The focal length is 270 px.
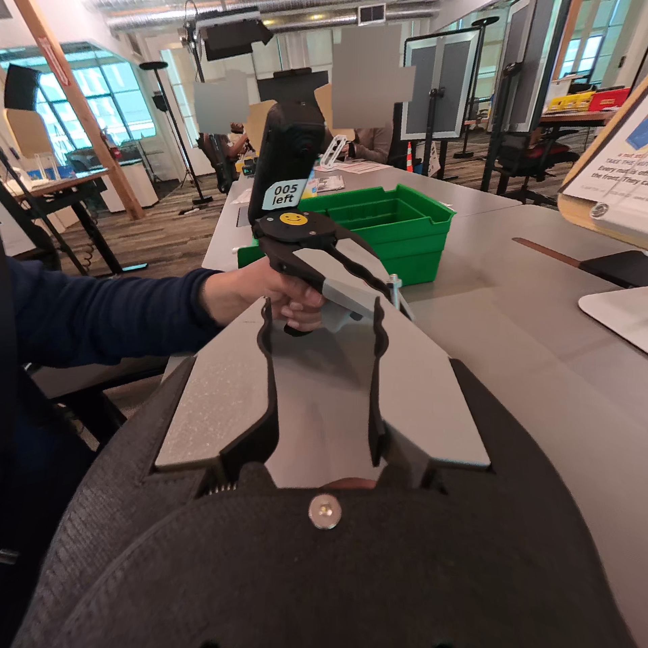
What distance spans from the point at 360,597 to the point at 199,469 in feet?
0.130

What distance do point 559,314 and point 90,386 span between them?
0.649 m

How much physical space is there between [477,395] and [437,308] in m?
0.303

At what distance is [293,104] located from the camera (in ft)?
0.651

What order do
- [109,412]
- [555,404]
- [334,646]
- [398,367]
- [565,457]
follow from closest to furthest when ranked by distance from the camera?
[334,646]
[398,367]
[565,457]
[555,404]
[109,412]

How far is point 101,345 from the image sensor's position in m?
0.331

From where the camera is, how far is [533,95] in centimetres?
74.5

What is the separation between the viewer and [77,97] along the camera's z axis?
3579mm

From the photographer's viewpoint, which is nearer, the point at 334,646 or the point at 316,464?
the point at 334,646

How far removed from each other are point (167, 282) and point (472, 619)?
379 mm

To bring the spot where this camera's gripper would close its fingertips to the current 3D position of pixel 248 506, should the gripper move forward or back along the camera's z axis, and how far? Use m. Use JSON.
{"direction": "back", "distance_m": 0.103}

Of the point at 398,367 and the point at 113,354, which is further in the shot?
the point at 113,354

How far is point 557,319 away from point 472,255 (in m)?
0.189

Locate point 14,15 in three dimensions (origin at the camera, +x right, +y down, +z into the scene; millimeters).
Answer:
(-4067, -4058, 3571)

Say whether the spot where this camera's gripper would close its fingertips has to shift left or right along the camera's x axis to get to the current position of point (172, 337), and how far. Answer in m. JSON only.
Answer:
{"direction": "left", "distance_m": 0.182}

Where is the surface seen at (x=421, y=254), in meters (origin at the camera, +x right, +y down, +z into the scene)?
(0.135, -0.096, 0.377)

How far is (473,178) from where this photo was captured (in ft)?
13.166

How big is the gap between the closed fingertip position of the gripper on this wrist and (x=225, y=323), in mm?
213

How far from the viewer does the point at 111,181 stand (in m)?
4.178

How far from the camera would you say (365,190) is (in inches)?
19.89

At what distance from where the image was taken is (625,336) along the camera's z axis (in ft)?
0.904

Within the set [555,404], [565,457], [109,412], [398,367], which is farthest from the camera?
[109,412]

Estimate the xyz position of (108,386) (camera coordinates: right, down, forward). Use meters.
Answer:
(-0.337, 0.098, 0.425)

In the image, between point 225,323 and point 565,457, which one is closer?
point 565,457

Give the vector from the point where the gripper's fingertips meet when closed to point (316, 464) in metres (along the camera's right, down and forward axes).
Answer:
(-0.006, 0.126, 0.063)

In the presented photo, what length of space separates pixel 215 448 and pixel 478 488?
59 millimetres

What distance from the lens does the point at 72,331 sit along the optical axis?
319 millimetres
